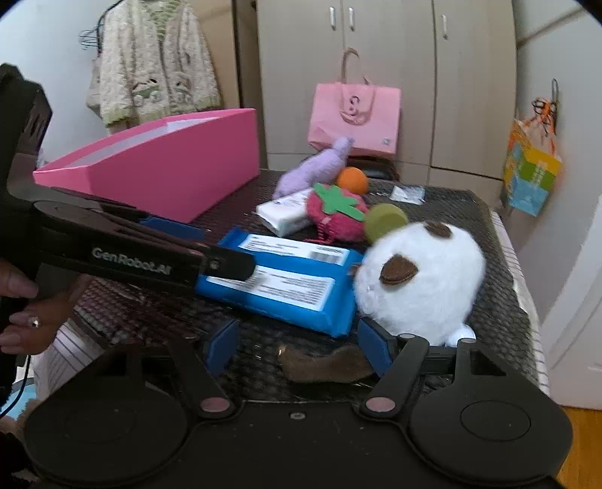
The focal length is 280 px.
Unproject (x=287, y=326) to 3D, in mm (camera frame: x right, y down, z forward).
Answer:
(-6, 43, 183)

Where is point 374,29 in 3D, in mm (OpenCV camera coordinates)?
(290, -860, 747)

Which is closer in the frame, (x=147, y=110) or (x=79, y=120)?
(x=147, y=110)

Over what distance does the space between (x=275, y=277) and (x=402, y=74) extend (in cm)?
102.5

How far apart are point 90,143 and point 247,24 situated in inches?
42.24

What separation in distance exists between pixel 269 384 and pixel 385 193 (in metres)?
0.291

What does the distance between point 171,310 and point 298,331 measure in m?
0.098

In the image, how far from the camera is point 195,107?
3.517ft

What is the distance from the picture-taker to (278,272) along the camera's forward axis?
20.6 centimetres

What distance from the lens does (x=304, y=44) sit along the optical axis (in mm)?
857

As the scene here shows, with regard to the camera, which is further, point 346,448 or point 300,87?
point 300,87

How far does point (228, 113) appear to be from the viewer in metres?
0.402

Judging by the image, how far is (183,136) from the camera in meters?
0.267

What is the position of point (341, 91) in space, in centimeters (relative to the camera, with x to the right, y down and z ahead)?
(16.1, -61.6, 88.0)

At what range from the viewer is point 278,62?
0.929 m

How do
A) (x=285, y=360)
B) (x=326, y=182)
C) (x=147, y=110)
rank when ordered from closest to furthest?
1. (x=285, y=360)
2. (x=326, y=182)
3. (x=147, y=110)

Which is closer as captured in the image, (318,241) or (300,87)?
(318,241)

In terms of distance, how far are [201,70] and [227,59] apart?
6.16 inches

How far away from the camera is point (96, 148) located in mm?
329

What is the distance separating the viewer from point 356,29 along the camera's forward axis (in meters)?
0.769

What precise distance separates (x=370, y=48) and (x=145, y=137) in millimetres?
878

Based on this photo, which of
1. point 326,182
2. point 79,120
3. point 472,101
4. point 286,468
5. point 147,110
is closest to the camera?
point 286,468

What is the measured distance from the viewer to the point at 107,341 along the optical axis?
0.166 meters
